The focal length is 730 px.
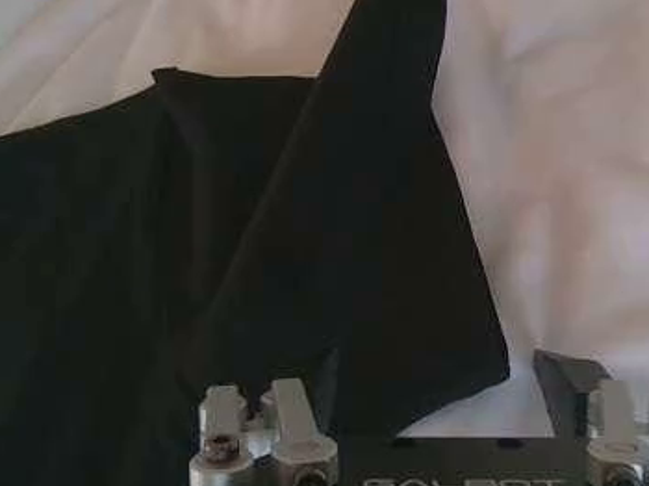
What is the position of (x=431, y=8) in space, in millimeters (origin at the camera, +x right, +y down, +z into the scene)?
(42, -92, 278)

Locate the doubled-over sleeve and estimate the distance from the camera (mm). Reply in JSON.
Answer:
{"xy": [373, 223], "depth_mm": 258}

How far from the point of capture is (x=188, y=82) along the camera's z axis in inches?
13.21

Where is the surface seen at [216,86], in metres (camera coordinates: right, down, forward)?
(-0.048, -0.070, 0.328)

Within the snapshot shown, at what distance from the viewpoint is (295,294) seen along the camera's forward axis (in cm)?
24.6

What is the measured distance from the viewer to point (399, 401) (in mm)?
225

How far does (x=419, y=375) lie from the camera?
0.226m

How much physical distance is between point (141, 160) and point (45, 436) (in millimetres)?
128

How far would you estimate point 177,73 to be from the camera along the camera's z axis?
34.4 cm

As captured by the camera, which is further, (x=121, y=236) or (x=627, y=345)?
(x=121, y=236)

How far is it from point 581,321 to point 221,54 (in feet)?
0.772

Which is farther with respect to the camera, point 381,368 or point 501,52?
point 501,52

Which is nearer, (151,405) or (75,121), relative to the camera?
(151,405)

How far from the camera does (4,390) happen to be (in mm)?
294

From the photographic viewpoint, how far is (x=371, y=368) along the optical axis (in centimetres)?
23.4

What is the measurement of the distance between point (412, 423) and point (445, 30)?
16.7 centimetres

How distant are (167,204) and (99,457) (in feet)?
0.349

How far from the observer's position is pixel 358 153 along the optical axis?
0.261m
